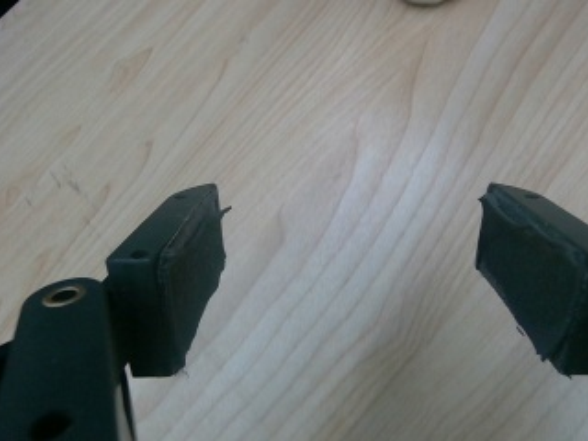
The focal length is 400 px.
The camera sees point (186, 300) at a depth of 3.3 inches.
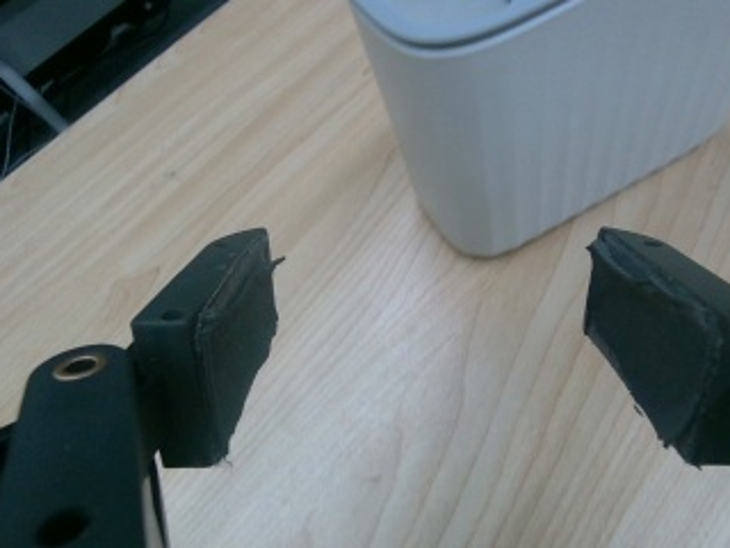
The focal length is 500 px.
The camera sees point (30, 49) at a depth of 55.6 inches.
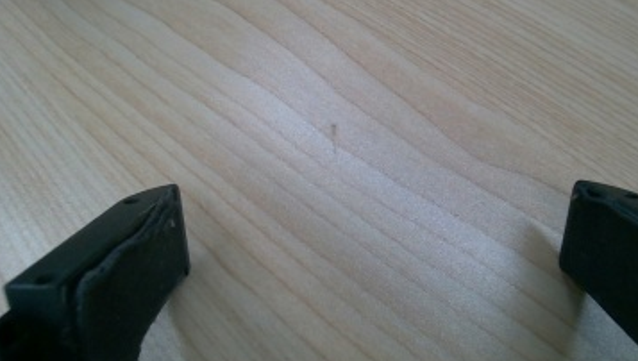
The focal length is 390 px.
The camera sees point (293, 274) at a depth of 3.8 inches.
